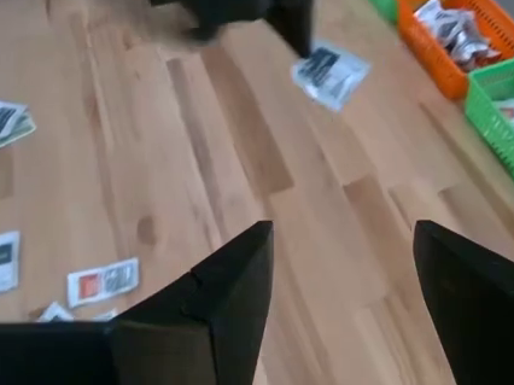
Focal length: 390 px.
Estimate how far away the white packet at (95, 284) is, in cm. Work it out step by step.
Physical size ≈ 6.2 cm
Edge pixels: (68, 291), (138, 274)
Apparent size = √((138 - 68)² + (291 - 274)²) = 72 px
Distance = focal length × physical size / apparent size = 390 × 6.2 / 72 = 33.6 cm
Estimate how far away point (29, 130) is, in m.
0.432
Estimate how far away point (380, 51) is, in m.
0.515
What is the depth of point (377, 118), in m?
0.457
